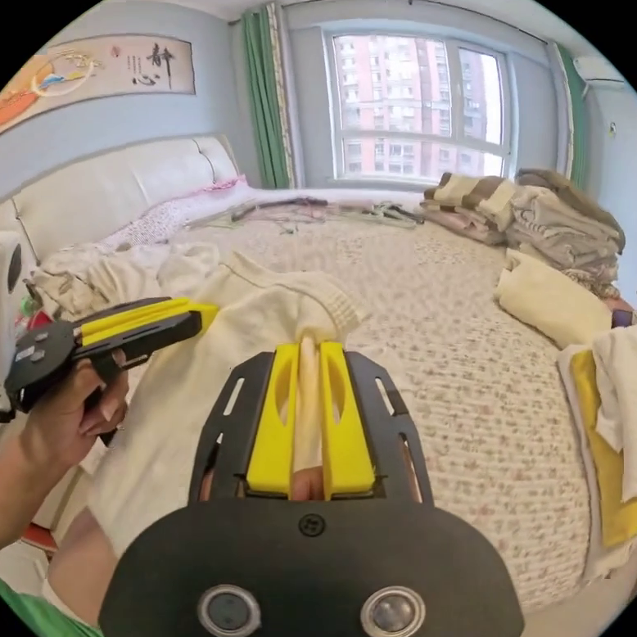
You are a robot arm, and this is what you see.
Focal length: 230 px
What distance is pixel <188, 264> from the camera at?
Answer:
~0.548 metres
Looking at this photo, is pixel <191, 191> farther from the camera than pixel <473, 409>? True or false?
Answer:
true
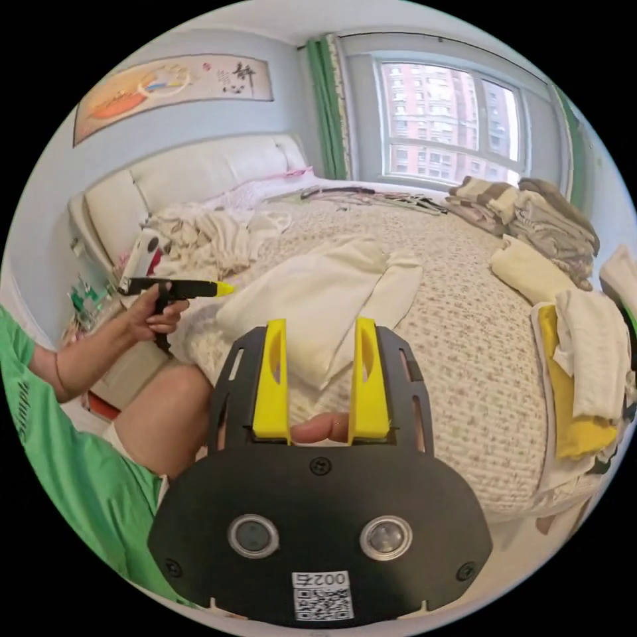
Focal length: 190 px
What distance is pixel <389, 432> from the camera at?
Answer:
~0.060 metres
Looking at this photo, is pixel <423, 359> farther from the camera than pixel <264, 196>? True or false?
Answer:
false
